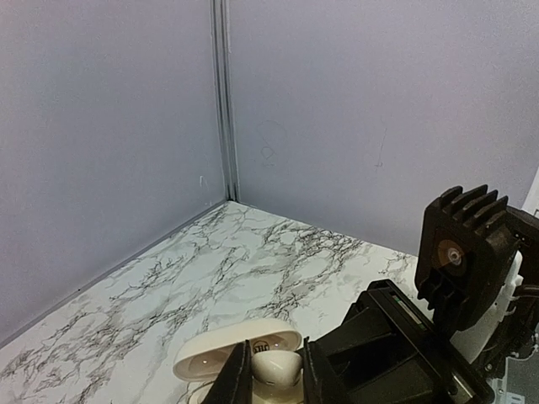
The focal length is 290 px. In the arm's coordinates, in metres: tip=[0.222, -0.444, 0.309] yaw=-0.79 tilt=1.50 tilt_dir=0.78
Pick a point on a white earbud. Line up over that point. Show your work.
White earbud: pixel (275, 368)
Where the gripper would land: (277, 355)
Gap right in the picture ≈ -0.001 m
Gap up in the picture ≈ -0.006 m
Picture right, in the arm's axes = (cos(yaw), sin(yaw)) = (cos(-0.79), sin(-0.79)) = (0.704, -0.710)
Picture up, in the arm's axes = (-sin(yaw), cos(yaw)) = (0.710, 0.704)
Move = gap right · picture right + gap up · picture up = -0.001 · (0.704, -0.710) + (-0.006) · (0.710, 0.704) = (-0.005, -0.004) m
New position = tip + move = (0.222, -0.444) + (-0.005, -0.004) = (0.217, -0.448) m
Length of the move = √((-0.005)² + (-0.004)²) = 0.006 m
Lined up to begin with (within 0.02 m)? 0.006 < 0.02, so yes
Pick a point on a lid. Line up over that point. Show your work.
Lid: pixel (200, 358)
Where the gripper would land: (277, 355)
Gap right in the picture ≈ -0.030 m
Gap up in the picture ≈ 0.001 m
Picture right, in the arm's axes = (cos(yaw), sin(yaw)) = (cos(-0.79), sin(-0.79)) = (0.704, -0.710)
Picture up, in the arm's axes = (-sin(yaw), cos(yaw)) = (0.710, 0.704)
Move = gap right · picture right + gap up · picture up = -0.030 · (0.704, -0.710) + 0.001 · (0.710, 0.704) = (-0.020, 0.022) m
New position = tip + move = (0.222, -0.444) + (-0.020, 0.022) = (0.202, -0.422) m
Length of the move = √((-0.020)² + 0.022²) = 0.030 m
Lined up to begin with (within 0.02 m)? 0.030 ≥ 0.02, so no
